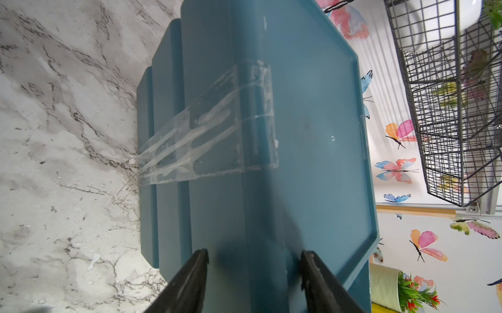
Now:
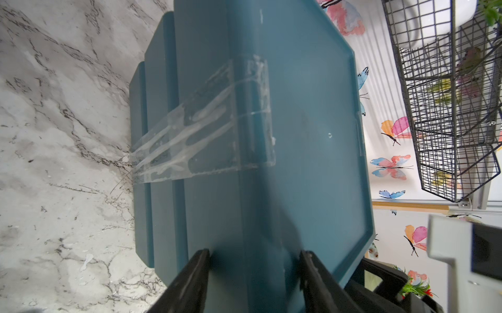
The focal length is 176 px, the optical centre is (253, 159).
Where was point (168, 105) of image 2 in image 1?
[174, 109]
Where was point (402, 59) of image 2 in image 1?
[406, 62]
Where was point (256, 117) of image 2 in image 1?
[259, 121]
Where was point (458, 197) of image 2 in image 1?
[465, 201]
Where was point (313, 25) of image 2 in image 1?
[317, 31]
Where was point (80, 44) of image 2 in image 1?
[91, 50]
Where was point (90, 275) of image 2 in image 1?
[96, 275]
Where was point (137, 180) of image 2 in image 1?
[143, 181]
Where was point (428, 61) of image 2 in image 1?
[433, 64]
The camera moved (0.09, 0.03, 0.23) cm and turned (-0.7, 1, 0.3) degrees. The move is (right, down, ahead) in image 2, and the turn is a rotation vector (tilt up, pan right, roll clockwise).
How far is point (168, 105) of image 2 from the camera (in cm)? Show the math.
Match in image 1: (174, 109)
Lens distortion: small
Without the rotation = (174, 109) rotated by (0.7, -1, -0.3) degrees = (170, 107)
Parallax in x = 170 - 168 = 2 px, too small to triangulate
Estimated depth ~ 12.5 cm
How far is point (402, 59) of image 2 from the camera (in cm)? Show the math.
Match in image 1: (406, 62)
Lens distortion: small, but non-square pixels can throw off triangulation
Estimated depth ~ 28.7 cm
